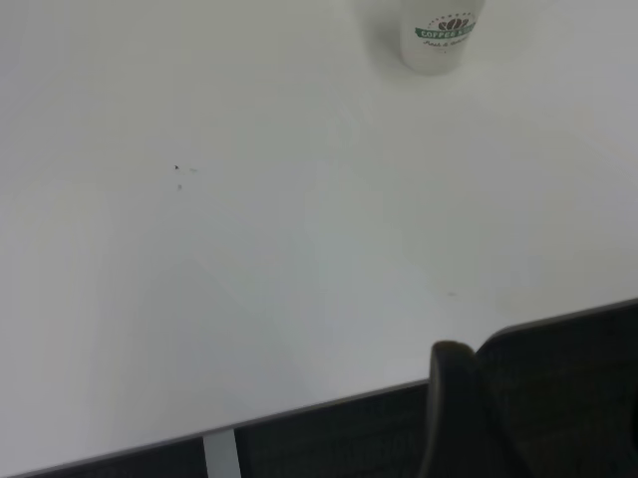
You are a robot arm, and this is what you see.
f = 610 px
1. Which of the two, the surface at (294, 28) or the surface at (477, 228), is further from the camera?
The surface at (294, 28)
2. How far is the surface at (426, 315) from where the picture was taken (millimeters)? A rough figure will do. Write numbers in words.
Four hundred ninety-nine millimetres
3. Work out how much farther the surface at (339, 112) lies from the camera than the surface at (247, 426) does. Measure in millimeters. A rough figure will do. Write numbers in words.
One hundred fourteen millimetres
